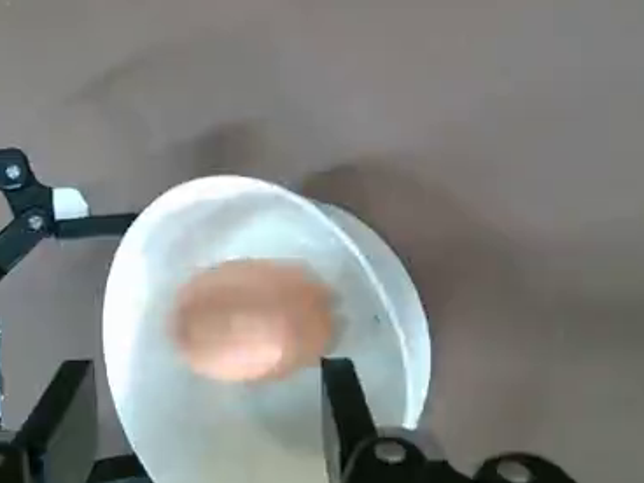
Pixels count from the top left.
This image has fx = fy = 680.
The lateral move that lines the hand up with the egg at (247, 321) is 0.8cm right.
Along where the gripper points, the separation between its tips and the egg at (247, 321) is 5.9cm.
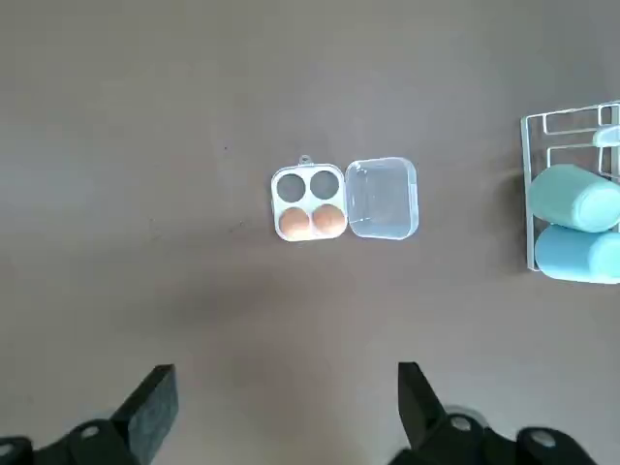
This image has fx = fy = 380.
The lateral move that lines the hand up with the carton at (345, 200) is 5.5cm right.
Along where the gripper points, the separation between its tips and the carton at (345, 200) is 37.8cm.
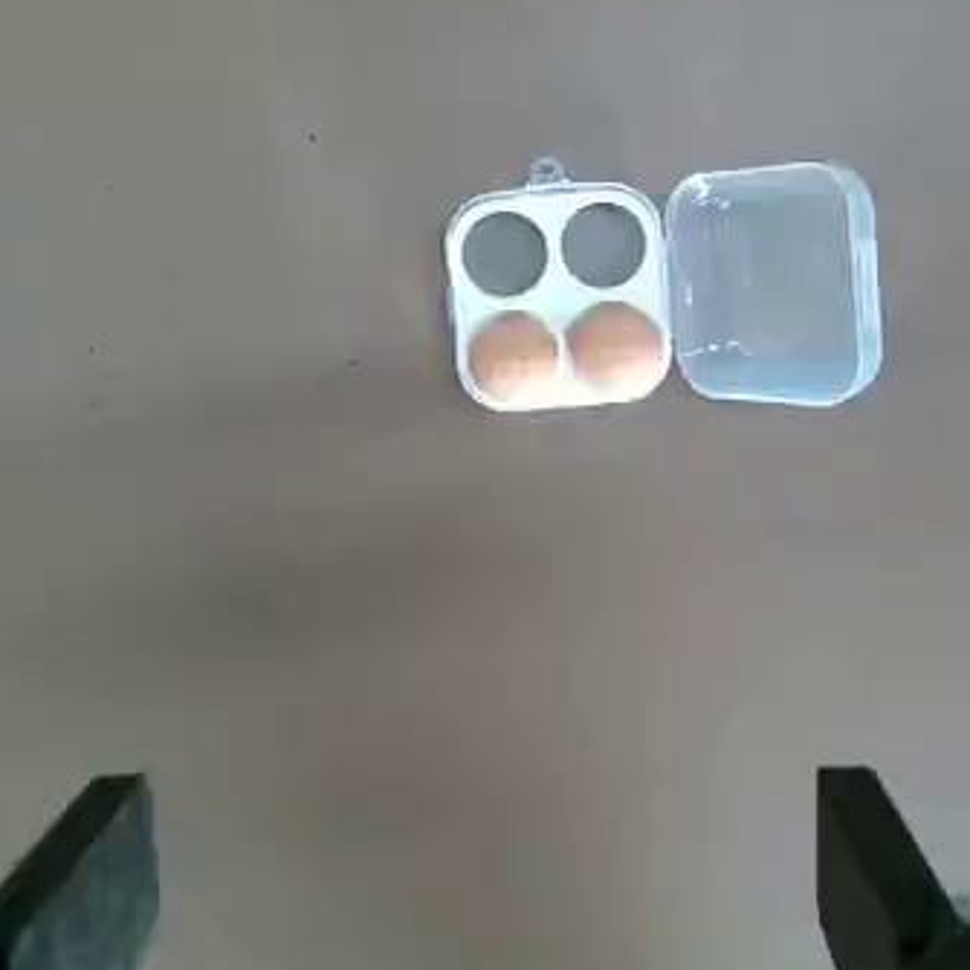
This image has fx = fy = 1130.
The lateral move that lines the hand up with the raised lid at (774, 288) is 10.7cm right.
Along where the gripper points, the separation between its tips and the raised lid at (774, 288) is 36.6cm.
